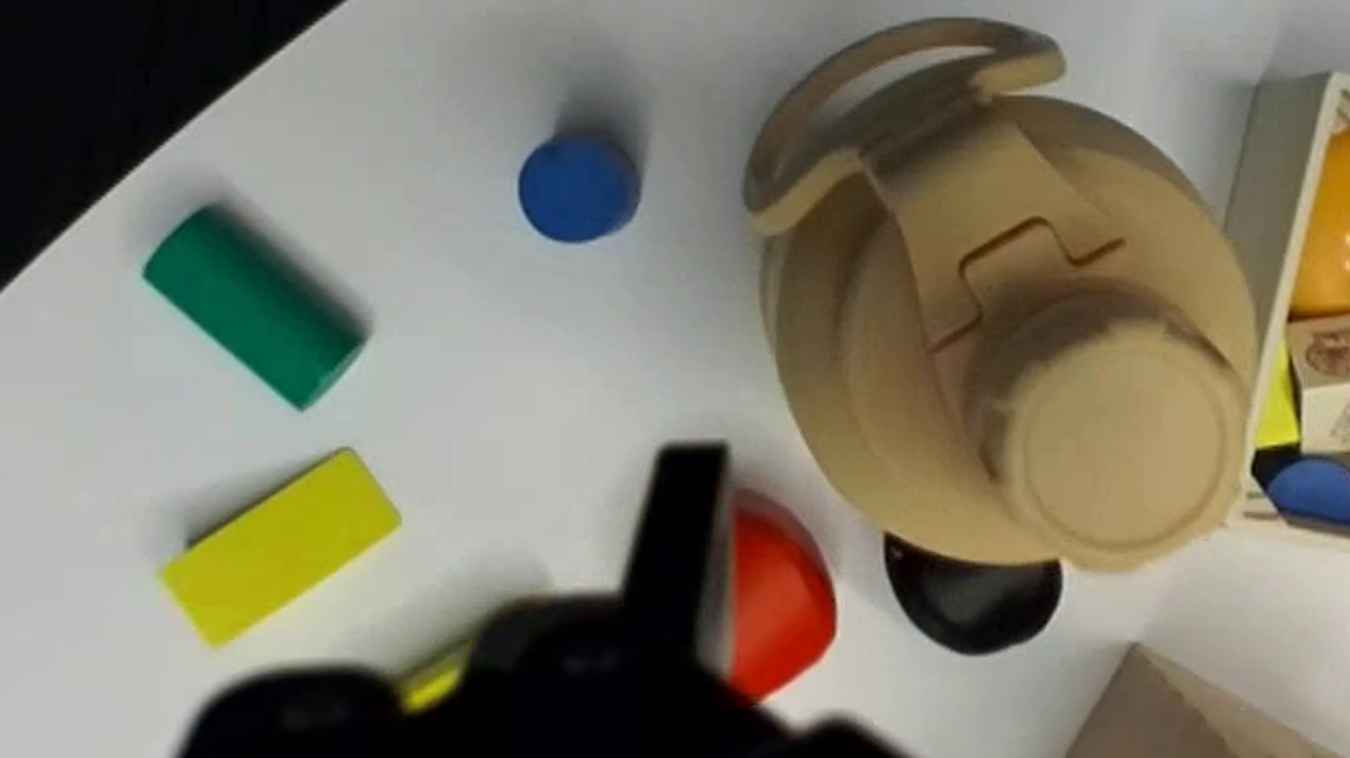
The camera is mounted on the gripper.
> Suppose wrapping paper unrolled sideways across the frame reached the bottle at [841, 329] first and the lid second. Which edge, right or left, did it start at?
left
> A guess about which side of the bottle at [841, 329] the lid is on turned out correct. Which side was guessed, left or right?
right
